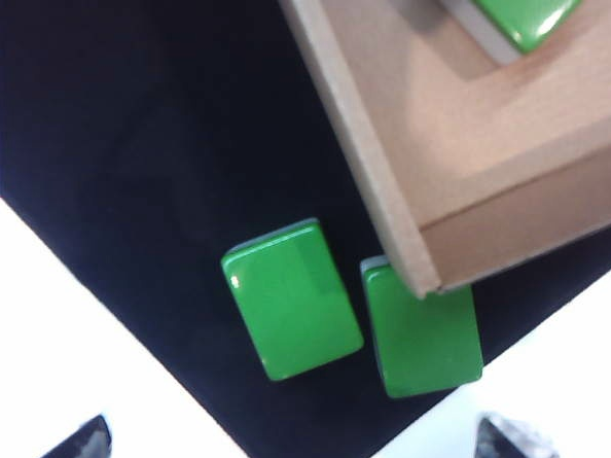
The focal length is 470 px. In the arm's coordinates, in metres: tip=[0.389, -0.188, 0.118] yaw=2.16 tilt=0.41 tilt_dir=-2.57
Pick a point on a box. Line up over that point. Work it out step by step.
Box: pixel (484, 164)
Where the gripper would land: (306, 351)
Gap right in the picture ≈ 0.060 m
Gap up in the picture ≈ 0.061 m
Picture right, in the arm's axes = (cos(yaw), sin(yaw)) = (cos(2.16), sin(2.16)) = (-0.556, 0.831)
Picture up, in the arm's axes = (-sin(yaw), cos(yaw)) = (-0.831, -0.556)
Move = gap right × picture right + gap up × picture up = 0.060 × (-0.556, 0.831) + 0.061 × (-0.831, -0.556) = (-0.084, 0.016) m
Target = tip + move = (0.389, -0.188) + (-0.084, 0.016) = (0.305, -0.172) m
Length of the move = √((-0.084)² + 0.016²) = 0.086 m
Already lined up (within 0.02 m)? 0.086 ≥ 0.02, so no
